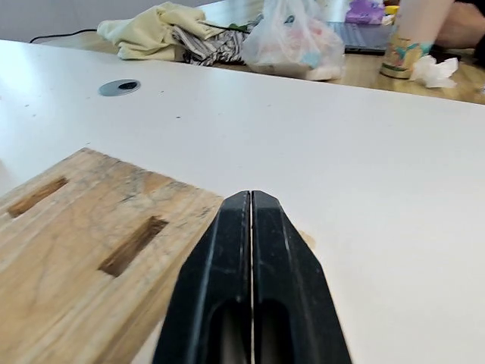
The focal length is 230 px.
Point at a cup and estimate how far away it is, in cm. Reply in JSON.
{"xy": [414, 32], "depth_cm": 37.7}
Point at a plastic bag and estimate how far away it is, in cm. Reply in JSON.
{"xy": [292, 43], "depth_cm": 38.8}
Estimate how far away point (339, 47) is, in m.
0.420
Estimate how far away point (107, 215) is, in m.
0.142
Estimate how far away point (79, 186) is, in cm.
16.1
